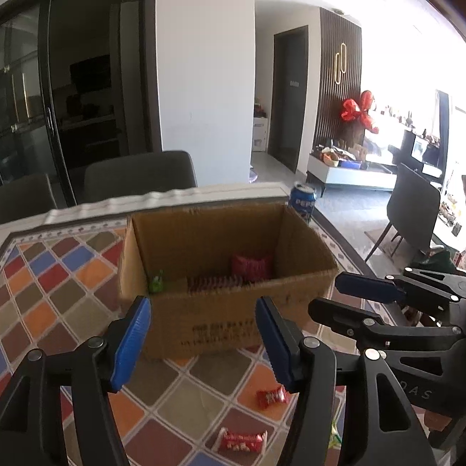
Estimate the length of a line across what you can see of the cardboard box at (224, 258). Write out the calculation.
Actual size ≈ 19.3 cm
Edges: (217, 207), (238, 347)
Size in the image = sqrt((238 - 217)^2 + (347 - 207)^2) = 142 px
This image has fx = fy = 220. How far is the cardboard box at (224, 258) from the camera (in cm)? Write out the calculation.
Depth = focal length * actual size / size in the image = 220 * 19.3 / 142 = 29.9 cm
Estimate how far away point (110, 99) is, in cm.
255.6
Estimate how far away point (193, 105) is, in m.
1.135
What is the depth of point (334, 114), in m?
1.892
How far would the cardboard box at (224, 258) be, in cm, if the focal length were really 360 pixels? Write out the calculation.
Depth = focal length * actual size / size in the image = 360 * 19.3 / 142 = 48.9 cm
